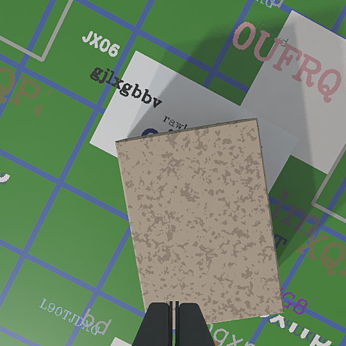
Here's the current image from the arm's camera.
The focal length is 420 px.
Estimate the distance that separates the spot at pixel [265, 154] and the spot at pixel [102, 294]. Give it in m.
Around 0.109 metres.

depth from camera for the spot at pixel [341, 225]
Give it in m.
0.210 metres from the camera.

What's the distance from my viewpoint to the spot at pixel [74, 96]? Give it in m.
0.203 metres or so.

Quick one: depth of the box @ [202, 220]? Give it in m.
0.171 metres, roughly.

